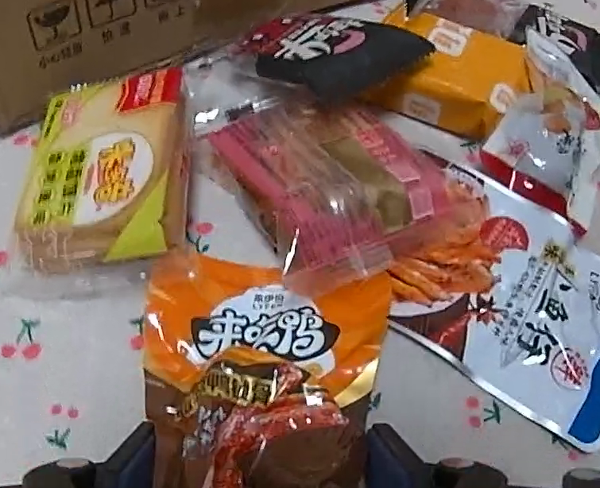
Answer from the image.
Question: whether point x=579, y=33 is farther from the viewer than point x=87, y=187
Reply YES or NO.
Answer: YES

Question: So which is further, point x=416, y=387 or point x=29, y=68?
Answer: point x=29, y=68

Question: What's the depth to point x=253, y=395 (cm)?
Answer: approximately 14.4 cm

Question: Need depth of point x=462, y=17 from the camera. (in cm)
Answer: approximately 27.2 cm

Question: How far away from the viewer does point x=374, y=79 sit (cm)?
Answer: approximately 21.0 cm

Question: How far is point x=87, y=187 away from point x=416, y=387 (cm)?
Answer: approximately 12.2 cm

